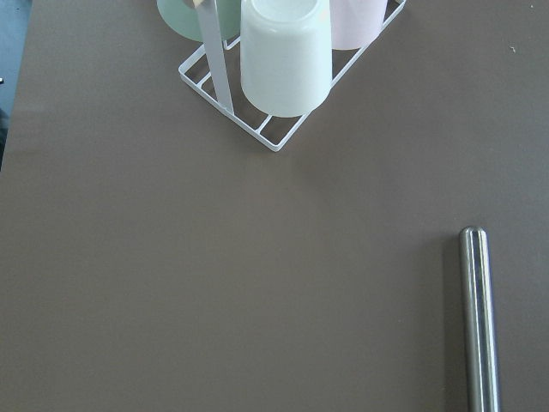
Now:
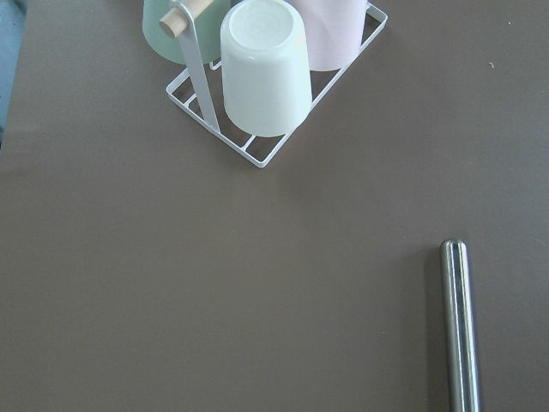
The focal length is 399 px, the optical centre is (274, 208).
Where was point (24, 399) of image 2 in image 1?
[33, 384]
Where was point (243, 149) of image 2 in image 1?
[257, 132]
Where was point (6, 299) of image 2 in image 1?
[14, 282]
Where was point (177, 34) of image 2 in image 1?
[196, 4]
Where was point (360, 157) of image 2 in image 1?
[377, 141]
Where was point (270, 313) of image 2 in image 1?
[284, 300]
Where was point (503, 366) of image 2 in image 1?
[522, 357]
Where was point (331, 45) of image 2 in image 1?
[354, 21]
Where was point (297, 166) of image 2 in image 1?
[312, 150]
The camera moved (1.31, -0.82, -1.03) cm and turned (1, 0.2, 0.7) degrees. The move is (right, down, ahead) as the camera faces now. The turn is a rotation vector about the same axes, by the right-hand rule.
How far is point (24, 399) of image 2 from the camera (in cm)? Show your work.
Same point in image 1: (33, 384)
Lens distortion: small
With the camera's turn undone = (33, 384) rotated by (-1, -0.2, -0.7) degrees = (31, 396)
Disparity in x = 31 - 24 = 7 px, too small to triangulate
Depth ≈ 35.5 cm
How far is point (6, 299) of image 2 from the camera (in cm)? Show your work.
Same point in image 1: (14, 282)
Lens distortion: small
With the camera's turn undone = (14, 282) rotated by (-1, -0.2, -0.7) degrees = (12, 293)
Disparity in x = 12 - 6 = 6 px, too small to triangulate
Depth ≈ 37.6 cm
